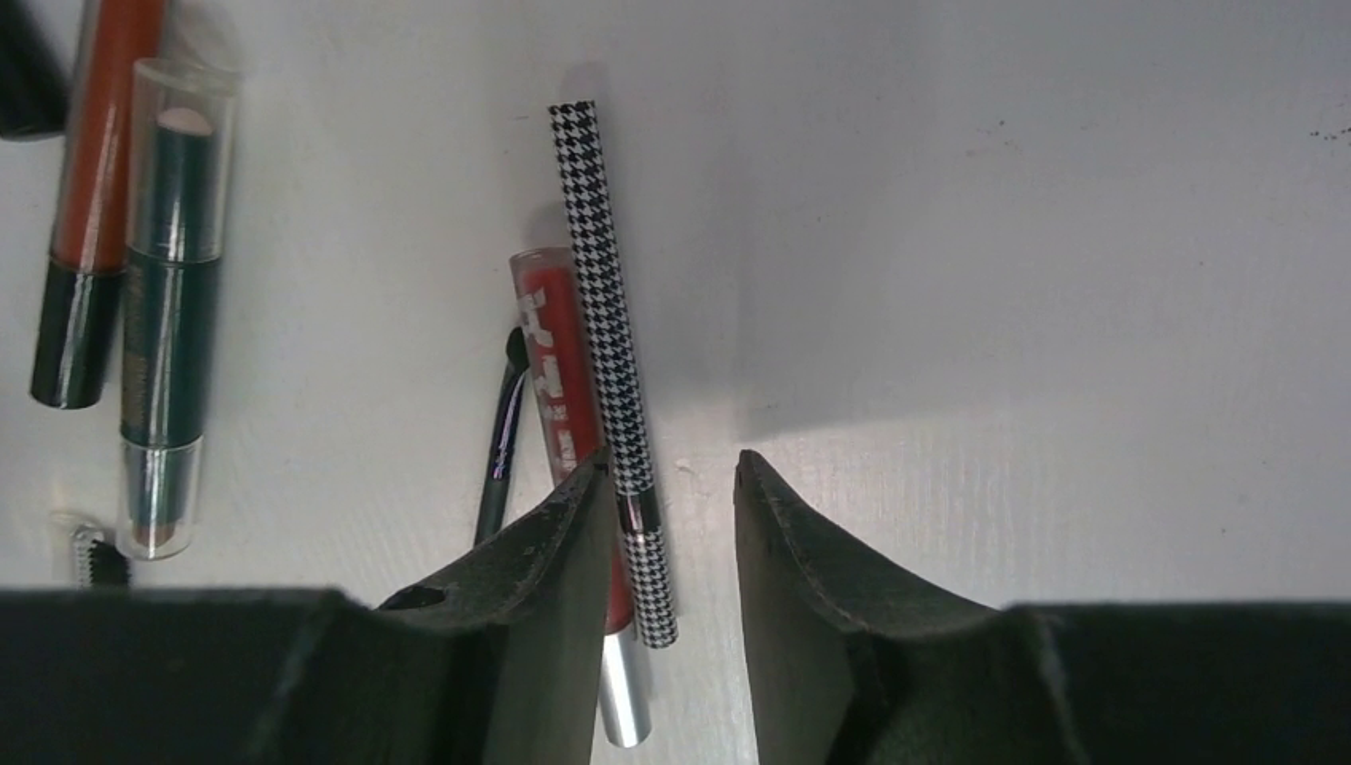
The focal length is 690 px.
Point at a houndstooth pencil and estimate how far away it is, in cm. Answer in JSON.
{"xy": [574, 115], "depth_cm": 13.0}
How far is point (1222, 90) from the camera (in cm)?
12.1
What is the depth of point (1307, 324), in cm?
13.4
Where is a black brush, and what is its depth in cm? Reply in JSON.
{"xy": [518, 362], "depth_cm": 15.4}
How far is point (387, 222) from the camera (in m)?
0.148
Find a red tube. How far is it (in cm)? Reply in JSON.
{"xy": [542, 266], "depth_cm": 13.8}
